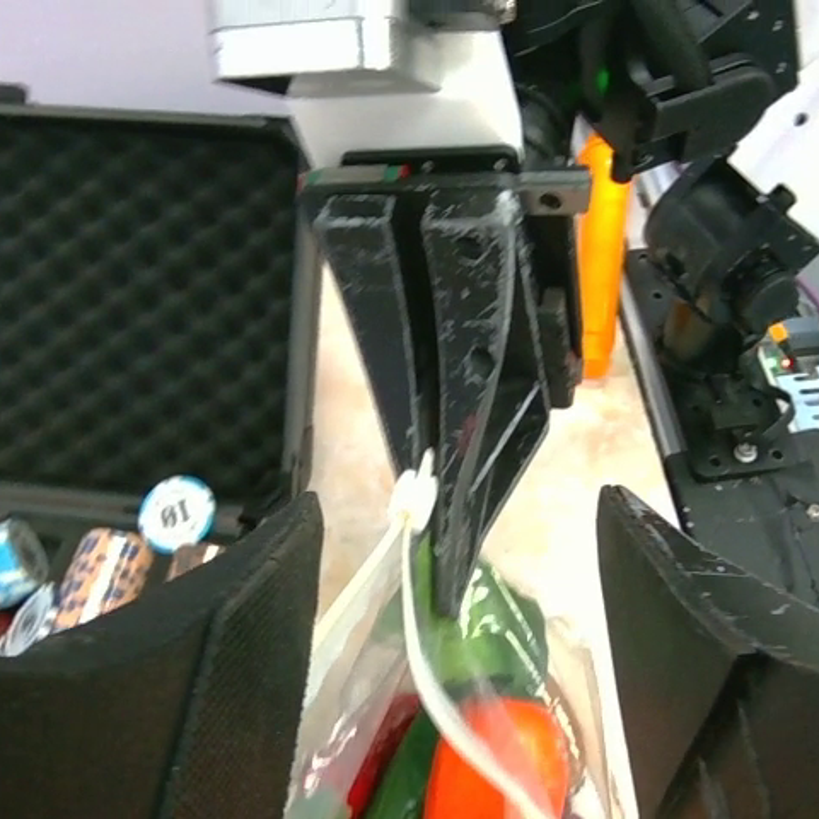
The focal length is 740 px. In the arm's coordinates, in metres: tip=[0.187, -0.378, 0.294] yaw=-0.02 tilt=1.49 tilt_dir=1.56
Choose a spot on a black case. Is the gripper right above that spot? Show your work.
Black case: at (28, 272)
Spot straight below the gripper: (481, 655)
Gap right in the image: about -0.257 m
Gap up in the image: about 0.234 m
Image right, in the arm's axes = (cos(yaw), sin(yaw)) = (cos(-0.02), sin(-0.02)) = (1.000, -0.020)
Image up, in the arm's axes = (-sin(yaw), cos(yaw)) = (0.020, 1.000)
Move = gap right * image right + gap up * image up = -0.257 * (1.000, -0.020) + 0.234 * (0.020, 1.000) = (-0.252, 0.239) m
Target = tip + move = (0.187, -0.378) + (-0.252, 0.239) = (-0.065, -0.139) m
Length of the move = sqrt((-0.252)^2 + 0.239^2) = 0.347 m
Lined up (within 0.02 m)? 0.347 >= 0.02, so no
